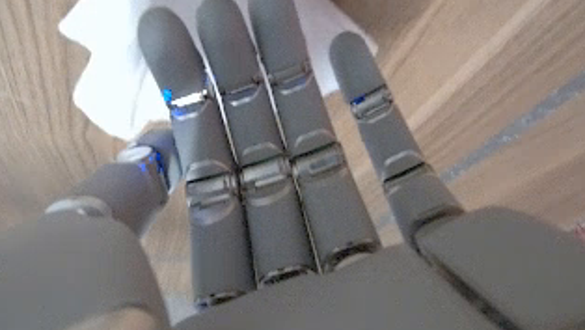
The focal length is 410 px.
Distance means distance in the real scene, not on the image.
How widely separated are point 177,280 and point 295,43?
1.878 feet

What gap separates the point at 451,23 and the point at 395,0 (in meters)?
0.035

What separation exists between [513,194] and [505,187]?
0.089ft

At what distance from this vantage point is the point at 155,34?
126mm

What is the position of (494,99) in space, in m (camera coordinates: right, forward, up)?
(0.123, 0.279, 0.037)

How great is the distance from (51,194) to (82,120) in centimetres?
11.9

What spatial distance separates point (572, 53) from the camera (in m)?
0.249

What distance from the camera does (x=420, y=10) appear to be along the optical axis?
0.666 feet

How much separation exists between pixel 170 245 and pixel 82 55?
30.9cm

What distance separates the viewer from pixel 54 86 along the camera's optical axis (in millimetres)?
210

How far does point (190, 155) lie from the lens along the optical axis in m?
0.120

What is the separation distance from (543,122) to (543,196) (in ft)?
0.543

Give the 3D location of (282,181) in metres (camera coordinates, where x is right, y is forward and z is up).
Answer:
(-0.004, 0.118, -0.004)

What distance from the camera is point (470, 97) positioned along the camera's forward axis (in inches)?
10.78

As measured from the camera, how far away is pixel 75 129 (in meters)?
0.245

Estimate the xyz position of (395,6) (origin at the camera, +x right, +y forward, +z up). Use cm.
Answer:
(4.5, 19.9, 6.5)

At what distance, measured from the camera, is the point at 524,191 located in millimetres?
428

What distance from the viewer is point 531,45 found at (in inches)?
9.36
